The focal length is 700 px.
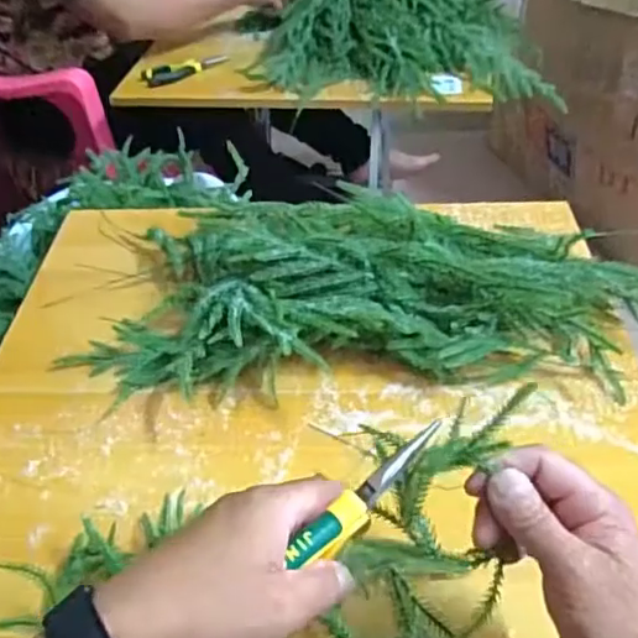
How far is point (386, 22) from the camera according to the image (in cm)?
107.2

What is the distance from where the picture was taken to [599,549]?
0.36 m

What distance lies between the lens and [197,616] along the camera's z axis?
1.002ft

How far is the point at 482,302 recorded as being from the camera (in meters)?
0.62

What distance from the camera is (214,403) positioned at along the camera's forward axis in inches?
23.83

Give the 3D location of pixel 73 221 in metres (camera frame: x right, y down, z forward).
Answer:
(-0.285, -0.113, 0.795)

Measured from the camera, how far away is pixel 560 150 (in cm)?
146.9

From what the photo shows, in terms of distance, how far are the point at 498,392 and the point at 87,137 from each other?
864 millimetres

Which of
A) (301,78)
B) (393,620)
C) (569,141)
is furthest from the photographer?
(569,141)

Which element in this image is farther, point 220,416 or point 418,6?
point 418,6

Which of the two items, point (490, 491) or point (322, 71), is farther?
point (322, 71)

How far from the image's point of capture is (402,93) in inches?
40.34

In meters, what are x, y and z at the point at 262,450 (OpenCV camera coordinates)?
(-0.046, 0.107, 0.573)

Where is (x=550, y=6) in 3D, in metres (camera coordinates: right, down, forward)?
(0.428, -0.578, 1.311)

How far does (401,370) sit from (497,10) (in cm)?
77.6

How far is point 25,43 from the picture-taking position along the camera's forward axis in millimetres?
1142

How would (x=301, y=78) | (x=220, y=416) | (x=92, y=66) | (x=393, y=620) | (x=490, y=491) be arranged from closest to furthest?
(x=490, y=491), (x=393, y=620), (x=220, y=416), (x=301, y=78), (x=92, y=66)

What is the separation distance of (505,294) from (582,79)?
0.88 m

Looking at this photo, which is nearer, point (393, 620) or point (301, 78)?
point (393, 620)

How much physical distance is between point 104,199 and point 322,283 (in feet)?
1.16

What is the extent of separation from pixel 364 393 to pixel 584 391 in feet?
0.61

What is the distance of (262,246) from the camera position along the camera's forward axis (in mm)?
629

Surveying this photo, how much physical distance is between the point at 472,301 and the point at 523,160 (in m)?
1.13
